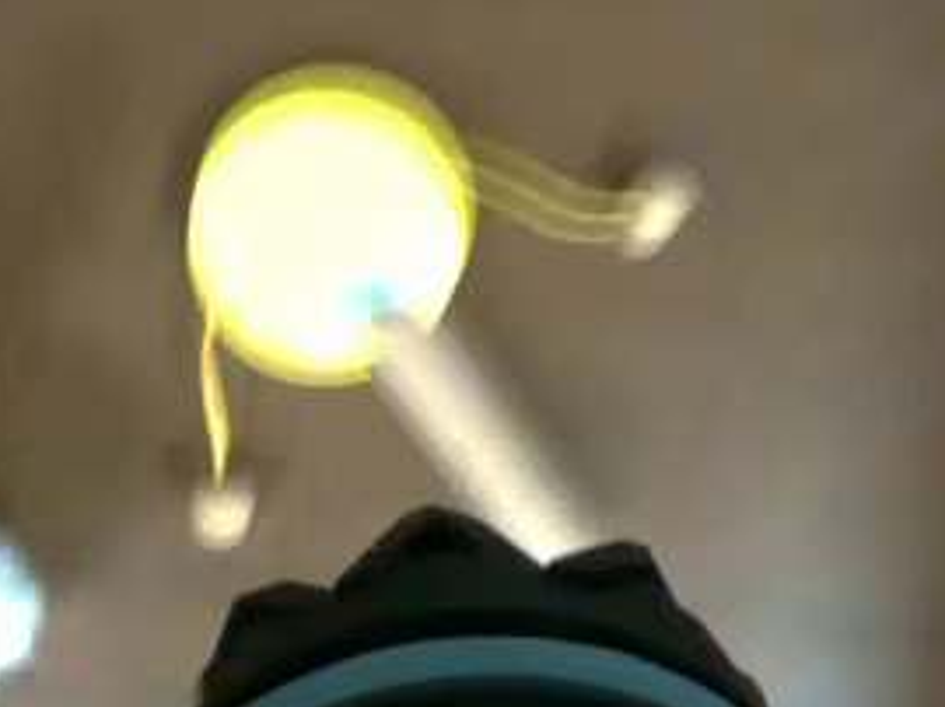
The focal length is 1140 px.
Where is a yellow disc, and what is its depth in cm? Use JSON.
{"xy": [330, 215], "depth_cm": 20.6}
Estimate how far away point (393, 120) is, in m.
0.207
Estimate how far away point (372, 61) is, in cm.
21.5
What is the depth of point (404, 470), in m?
0.227
